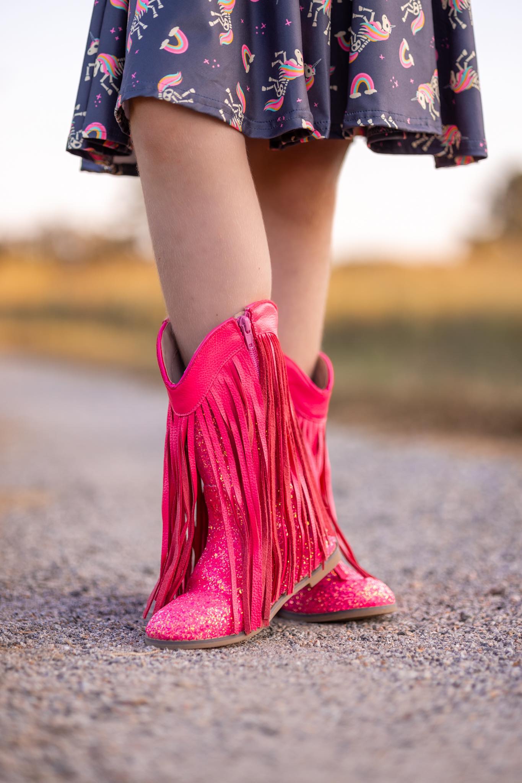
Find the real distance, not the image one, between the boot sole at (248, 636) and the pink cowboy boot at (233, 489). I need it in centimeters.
approx 10.1cm
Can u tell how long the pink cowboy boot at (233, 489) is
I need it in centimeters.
Looks like 23.4cm.
